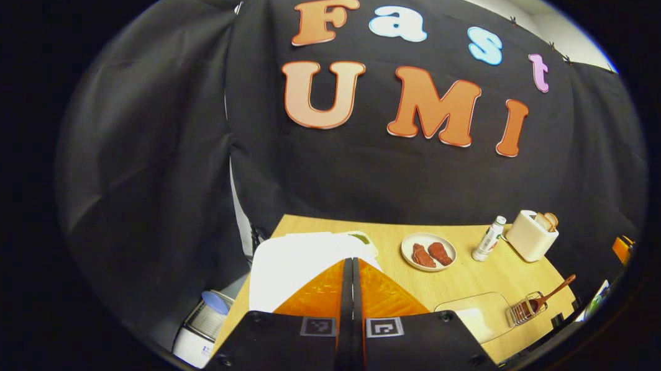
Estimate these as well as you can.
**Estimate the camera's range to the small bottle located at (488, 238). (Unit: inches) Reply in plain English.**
Estimated at 19.0 inches.

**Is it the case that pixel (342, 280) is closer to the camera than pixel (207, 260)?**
Yes

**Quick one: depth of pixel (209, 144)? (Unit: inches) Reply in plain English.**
It's roughly 26.7 inches from the lens.

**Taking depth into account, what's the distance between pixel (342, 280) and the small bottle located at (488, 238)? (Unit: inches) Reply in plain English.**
Roughly 25.1 inches in a straight line.

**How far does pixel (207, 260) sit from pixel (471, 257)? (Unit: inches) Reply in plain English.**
They're about 43.0 inches apart.

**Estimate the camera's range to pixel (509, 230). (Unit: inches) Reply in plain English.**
22.7 inches, roughly.

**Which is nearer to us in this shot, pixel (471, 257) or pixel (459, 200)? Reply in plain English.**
Pixel (471, 257) is the nearer one.

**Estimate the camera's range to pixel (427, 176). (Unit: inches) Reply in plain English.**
About 28.0 inches.

